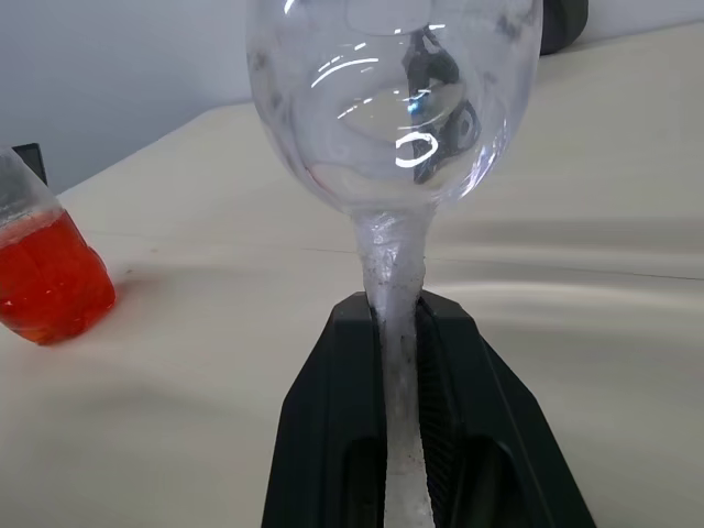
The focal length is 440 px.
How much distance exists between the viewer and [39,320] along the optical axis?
258 mm

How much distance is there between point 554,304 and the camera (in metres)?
0.191

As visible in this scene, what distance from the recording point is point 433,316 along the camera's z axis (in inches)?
3.04

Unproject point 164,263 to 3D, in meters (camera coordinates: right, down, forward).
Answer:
(-0.140, -0.001, 0.336)

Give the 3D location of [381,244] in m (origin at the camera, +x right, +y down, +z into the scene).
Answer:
(0.007, -0.004, 0.091)

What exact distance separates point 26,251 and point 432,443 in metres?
0.272

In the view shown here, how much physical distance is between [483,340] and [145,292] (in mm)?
292

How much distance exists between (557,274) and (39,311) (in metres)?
0.288

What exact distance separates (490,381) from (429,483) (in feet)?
0.071

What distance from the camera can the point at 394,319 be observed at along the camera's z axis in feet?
0.279

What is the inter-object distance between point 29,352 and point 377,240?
302mm

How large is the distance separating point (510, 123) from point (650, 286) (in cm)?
12.2

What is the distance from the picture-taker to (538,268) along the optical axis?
8.31 inches

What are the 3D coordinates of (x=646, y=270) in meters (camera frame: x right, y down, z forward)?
(0.133, 0.003, 0.191)

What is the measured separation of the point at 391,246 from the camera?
90mm

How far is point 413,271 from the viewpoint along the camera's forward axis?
0.293ft

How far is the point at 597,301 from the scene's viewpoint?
186mm

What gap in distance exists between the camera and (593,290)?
0.627 feet
